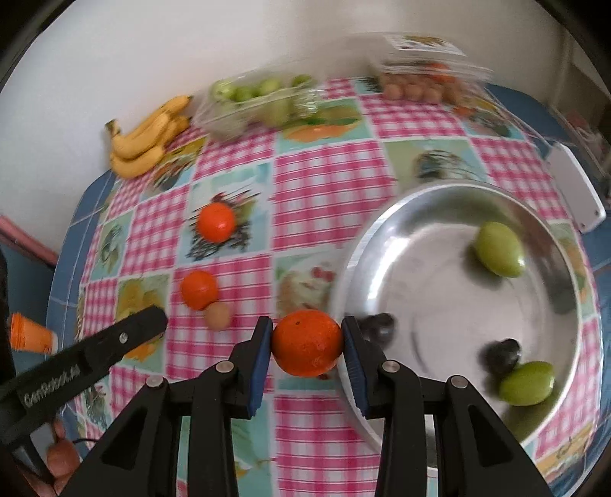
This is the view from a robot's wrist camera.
Q: Pick the nearer of the point at (453, 319) and the point at (253, 103).
A: the point at (453, 319) B: the point at (253, 103)
A: A
Q: How do the point at (255, 242) and the point at (201, 117) compare, which is closer to the camera?
A: the point at (201, 117) B: the point at (255, 242)
A: B
Q: How much distance separates the camera from the point at (242, 253)?
A: 0.579 meters B: 0.220 meters C: 0.938 meters D: 0.357 meters
A: B
Q: what depth is the point at (299, 374) at
A: 0.197 meters B: 0.056 meters C: 0.105 meters D: 0.369 meters
A: C
Q: is the point at (399, 85) further away than 0.1 meters from cam
A: Yes B: No
A: A
Q: How far from the point at (253, 103) is the point at (299, 374)?
A: 1.295 meters B: 0.283 meters C: 0.605 meters D: 0.132 meters
A: B
Q: need distance the point at (201, 117) to the point at (242, 253)
A: 0.216 meters B: 0.118 meters C: 0.397 meters
A: A
